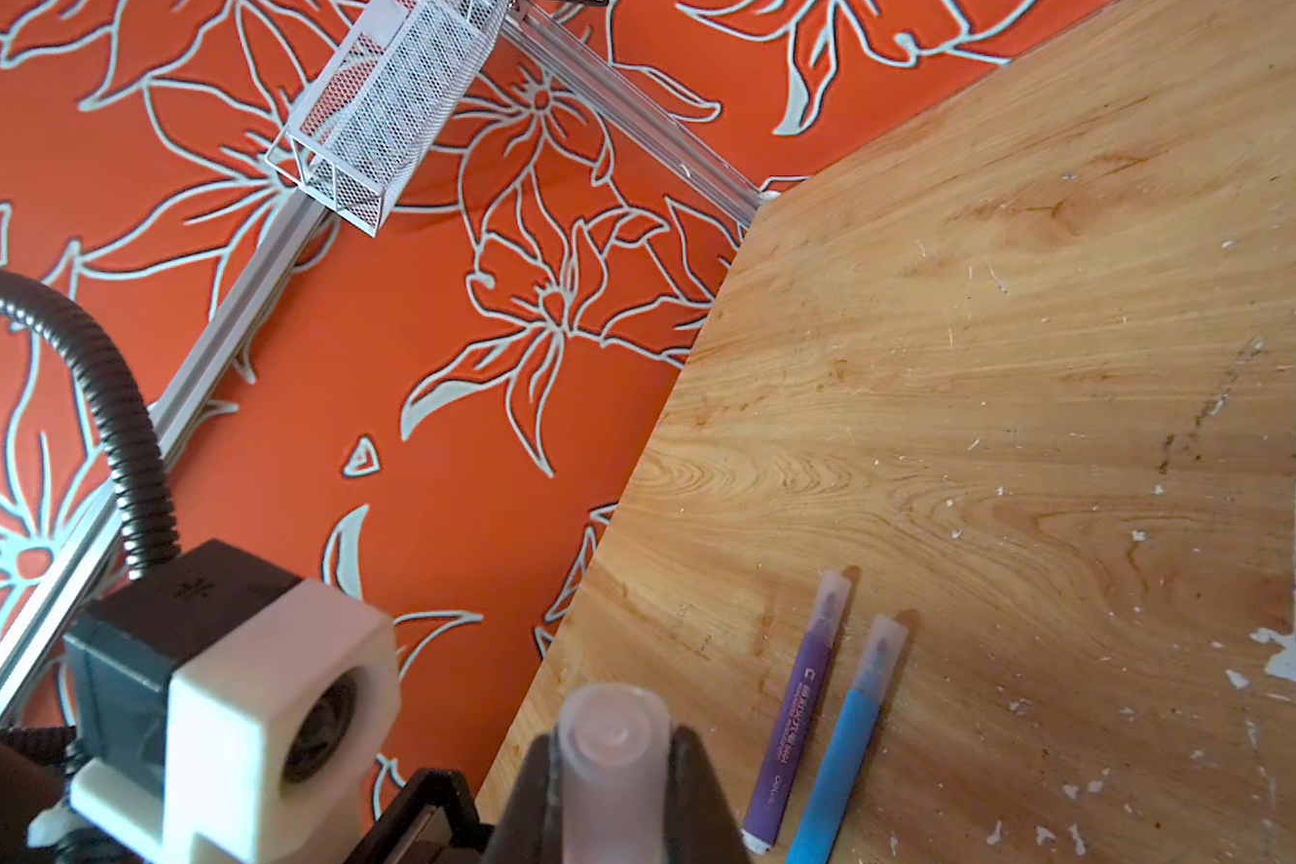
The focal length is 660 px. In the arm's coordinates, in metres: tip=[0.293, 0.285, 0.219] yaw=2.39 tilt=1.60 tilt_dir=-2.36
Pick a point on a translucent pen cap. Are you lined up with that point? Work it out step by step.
Translucent pen cap: pixel (834, 589)
Going straight down, the gripper lands: below the picture
Error right in the picture ≈ -0.056 m
Error up in the picture ≈ 0.220 m
Picture right, in the arm's axes = (cos(yaw), sin(yaw)) = (cos(2.39), sin(2.39)) = (-0.731, 0.683)
Picture up, in the arm's axes = (-sin(yaw), cos(yaw)) = (-0.683, -0.731)
Move = error right × picture right + error up × picture up = -0.056 × (-0.731, 0.683) + 0.220 × (-0.683, -0.731) = (-0.109, -0.199) m
Target = tip + move = (0.293, 0.285) + (-0.109, -0.199) = (0.184, 0.086) m
Distance to move = √((-0.109)² + (-0.199)²) = 0.227 m
Lined up (within 0.02 m)? 0.227 ≥ 0.02, so no
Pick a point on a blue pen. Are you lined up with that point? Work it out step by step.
Blue pen: pixel (822, 820)
Going straight down, the gripper lands: below the picture
Error right in the picture ≈ -0.110 m
Error up in the picture ≈ 0.129 m
Picture right, in the arm's axes = (cos(yaw), sin(yaw)) = (cos(2.39), sin(2.39)) = (-0.731, 0.683)
Picture up, in the arm's axes = (-sin(yaw), cos(yaw)) = (-0.683, -0.731)
Move = error right × picture right + error up × picture up = -0.110 × (-0.731, 0.683) + 0.129 × (-0.683, -0.731) = (-0.008, -0.169) m
Target = tip + move = (0.293, 0.285) + (-0.008, -0.169) = (0.285, 0.116) m
Distance to move = √((-0.008)² + (-0.169)²) = 0.169 m
Lined up (within 0.02 m)? 0.169 ≥ 0.02, so no
